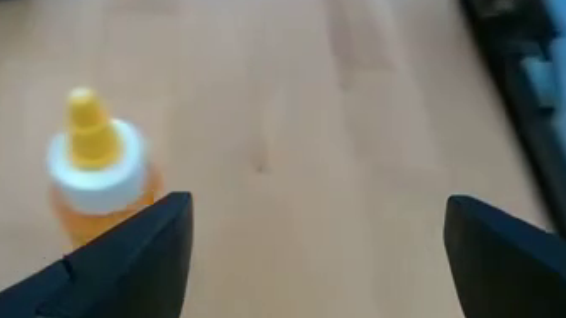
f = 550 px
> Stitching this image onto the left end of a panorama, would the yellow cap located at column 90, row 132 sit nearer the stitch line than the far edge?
No
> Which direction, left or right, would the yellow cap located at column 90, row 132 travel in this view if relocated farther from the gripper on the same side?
Left
